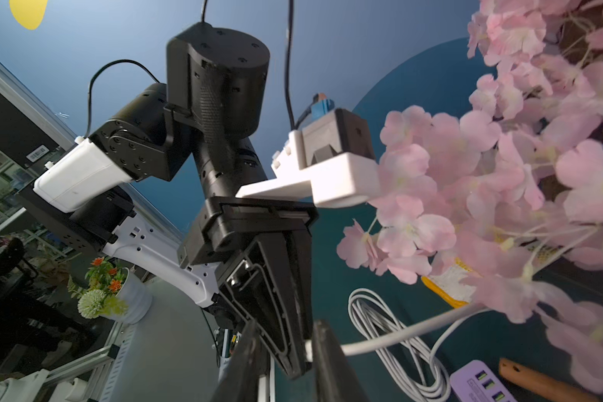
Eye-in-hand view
Where, right or left, would the wooden handle at pixel (554, 390) be in a left-right mirrored copy of the picture? left
If a left-to-right scan line sweeps across the photo, does it pass the gripper before or after the wooden handle at pixel (554, 390)? before
